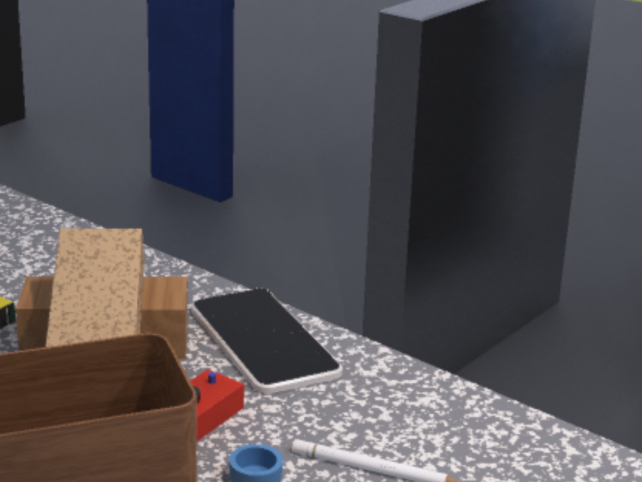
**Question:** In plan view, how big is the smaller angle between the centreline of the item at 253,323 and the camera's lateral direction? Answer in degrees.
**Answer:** 63 deg

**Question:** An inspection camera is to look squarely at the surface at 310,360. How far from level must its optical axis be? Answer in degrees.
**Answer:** 90 deg

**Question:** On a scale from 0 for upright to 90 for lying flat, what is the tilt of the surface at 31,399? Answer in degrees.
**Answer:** 0 deg

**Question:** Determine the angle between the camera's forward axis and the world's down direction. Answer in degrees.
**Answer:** 65 deg

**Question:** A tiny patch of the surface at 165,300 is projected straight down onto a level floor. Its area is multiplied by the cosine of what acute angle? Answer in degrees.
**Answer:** 0 deg

